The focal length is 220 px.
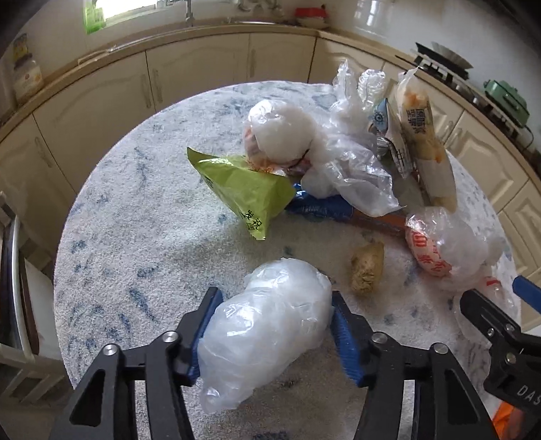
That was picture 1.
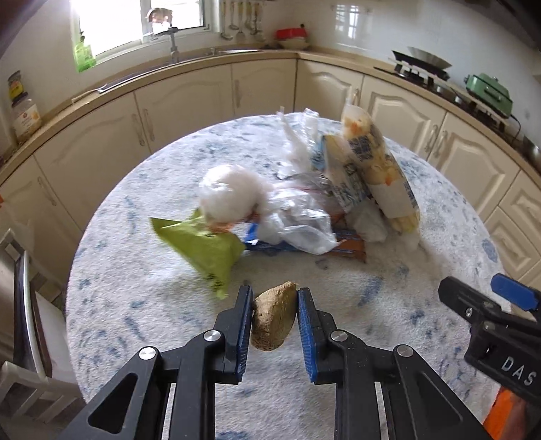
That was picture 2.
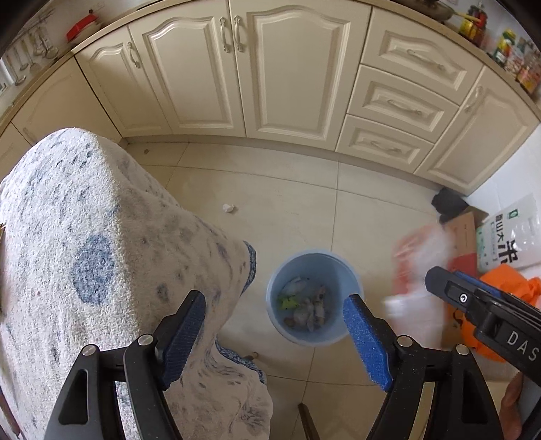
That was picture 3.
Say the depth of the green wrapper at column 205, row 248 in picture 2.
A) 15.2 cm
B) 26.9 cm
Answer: A
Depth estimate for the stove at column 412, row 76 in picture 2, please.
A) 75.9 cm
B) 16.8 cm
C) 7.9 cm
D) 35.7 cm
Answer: A
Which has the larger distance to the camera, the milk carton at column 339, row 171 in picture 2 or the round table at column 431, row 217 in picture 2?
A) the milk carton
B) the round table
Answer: B
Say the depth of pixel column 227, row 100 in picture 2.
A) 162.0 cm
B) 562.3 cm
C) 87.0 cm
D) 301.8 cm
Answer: C
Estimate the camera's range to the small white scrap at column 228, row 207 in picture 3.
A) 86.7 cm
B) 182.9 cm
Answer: A
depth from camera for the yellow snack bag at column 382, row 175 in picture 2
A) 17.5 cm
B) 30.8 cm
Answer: A
